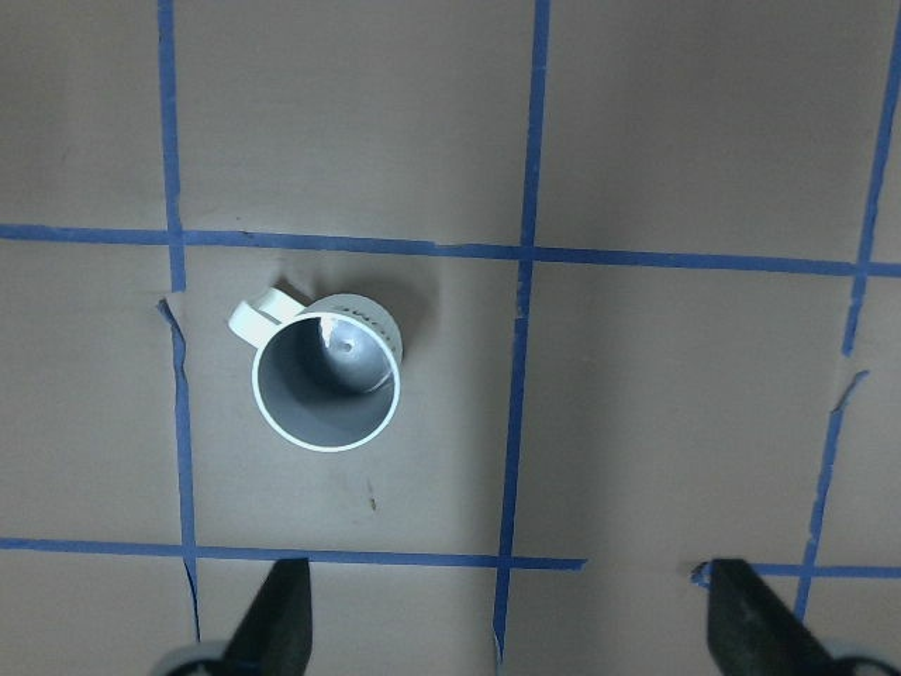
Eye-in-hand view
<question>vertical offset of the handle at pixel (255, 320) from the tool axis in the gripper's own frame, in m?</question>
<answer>0.045 metres up</answer>
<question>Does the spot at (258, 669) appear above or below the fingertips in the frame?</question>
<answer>below</answer>
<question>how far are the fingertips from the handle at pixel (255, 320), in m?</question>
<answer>0.258 metres</answer>
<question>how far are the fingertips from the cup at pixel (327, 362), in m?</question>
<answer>0.320 metres</answer>
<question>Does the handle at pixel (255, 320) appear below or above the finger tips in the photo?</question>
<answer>above</answer>
